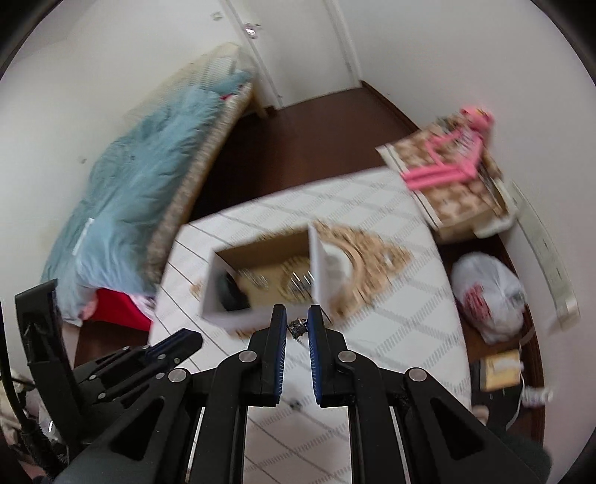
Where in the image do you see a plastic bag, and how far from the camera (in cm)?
[491, 293], 43.0 cm

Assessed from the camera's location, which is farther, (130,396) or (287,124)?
(287,124)

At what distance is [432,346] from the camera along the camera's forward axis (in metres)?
0.24

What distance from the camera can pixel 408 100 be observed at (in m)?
1.01

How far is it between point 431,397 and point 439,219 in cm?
65.7

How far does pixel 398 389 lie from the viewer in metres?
0.06

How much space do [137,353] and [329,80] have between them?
2.47 m

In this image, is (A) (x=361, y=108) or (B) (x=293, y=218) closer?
(B) (x=293, y=218)

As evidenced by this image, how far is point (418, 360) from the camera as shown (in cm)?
23.4

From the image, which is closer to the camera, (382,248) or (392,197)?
(382,248)

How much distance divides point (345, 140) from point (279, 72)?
1.19 m

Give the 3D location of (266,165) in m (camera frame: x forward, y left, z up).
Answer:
(1.446, 0.198, 0.580)

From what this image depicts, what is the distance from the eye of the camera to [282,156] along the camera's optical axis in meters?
1.44

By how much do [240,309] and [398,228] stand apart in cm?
28.4

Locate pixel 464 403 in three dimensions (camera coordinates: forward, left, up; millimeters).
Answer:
(176, -203, -183)

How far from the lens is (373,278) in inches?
12.56

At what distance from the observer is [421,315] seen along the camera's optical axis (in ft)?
0.87

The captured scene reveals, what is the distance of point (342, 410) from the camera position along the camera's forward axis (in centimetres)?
23.3
